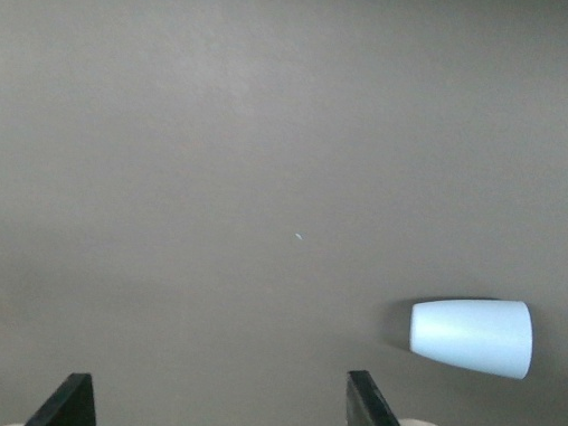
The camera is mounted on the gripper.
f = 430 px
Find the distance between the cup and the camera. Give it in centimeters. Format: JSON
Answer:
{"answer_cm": 42.6}
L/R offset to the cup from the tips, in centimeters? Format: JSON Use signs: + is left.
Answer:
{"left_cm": -23.2}
